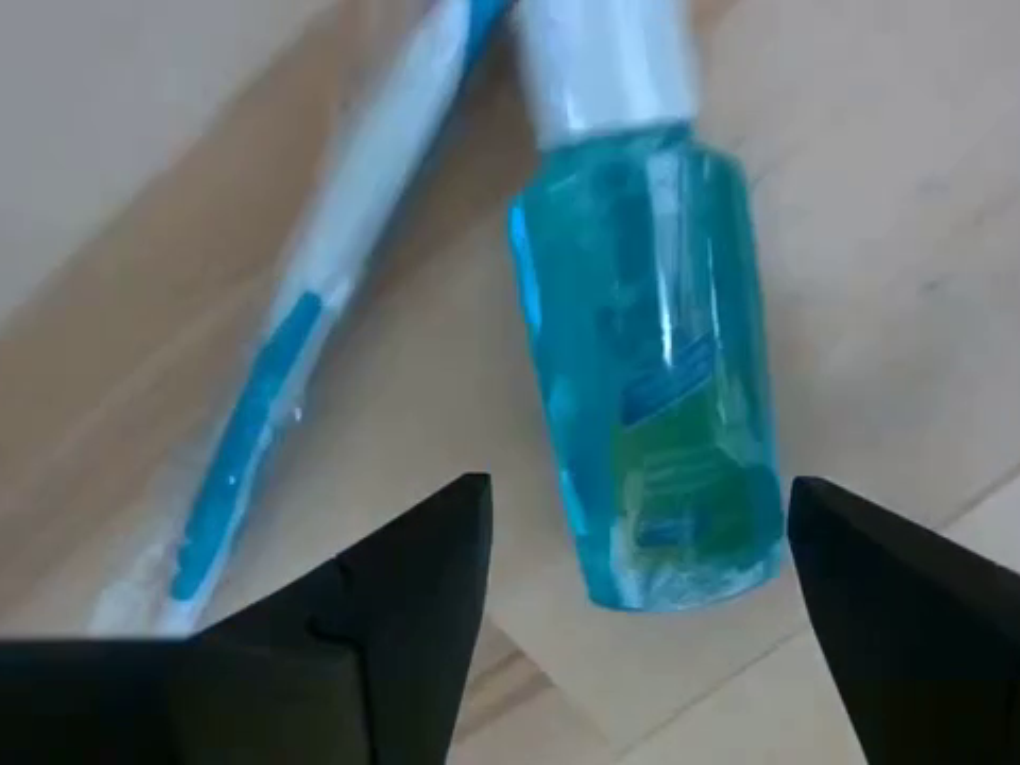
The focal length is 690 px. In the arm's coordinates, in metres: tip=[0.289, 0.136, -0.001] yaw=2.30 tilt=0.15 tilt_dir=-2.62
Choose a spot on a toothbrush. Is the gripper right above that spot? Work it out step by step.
Toothbrush: pixel (379, 147)
Spot straight below the gripper: (643, 502)
Offset right in the picture ≈ -0.041 m
Offset up in the picture ≈ 0.054 m
Picture right, in the arm's axes = (cos(yaw), sin(yaw)) = (cos(2.30), sin(2.30)) = (-0.666, 0.746)
Picture up, in the arm's axes = (-sin(yaw), cos(yaw)) = (-0.746, -0.666)
Move = offset right × picture right + offset up × picture up = -0.041 × (-0.666, 0.746) + 0.054 × (-0.746, -0.666) = (-0.013, -0.067) m
Goal = tip + move = (0.289, 0.136) + (-0.013, -0.067) = (0.276, 0.069) m
Length of the move = √((-0.013)² + (-0.067)²) = 0.068 m
Lined up (within 0.02 m)? 0.068 ≥ 0.02, so no
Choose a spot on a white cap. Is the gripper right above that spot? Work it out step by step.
White cap: pixel (606, 49)
Spot straight below the gripper: (643, 502)
Offset right in the picture ≈ -0.008 m
Offset up in the picture ≈ 0.065 m
Picture right, in the arm's axes = (cos(yaw), sin(yaw)) = (cos(2.30), sin(2.30)) = (-0.666, 0.746)
Picture up, in the arm's axes = (-sin(yaw), cos(yaw)) = (-0.746, -0.666)
Move = offset right × picture right + offset up × picture up = -0.008 × (-0.666, 0.746) + 0.065 × (-0.746, -0.666) = (-0.043, -0.049) m
Goal = tip + move = (0.289, 0.136) + (-0.043, -0.049) = (0.246, 0.087) m
Length of the move = √((-0.043)² + (-0.049)²) = 0.065 m
Lined up (within 0.02 m)? 0.065 ≥ 0.02, so no
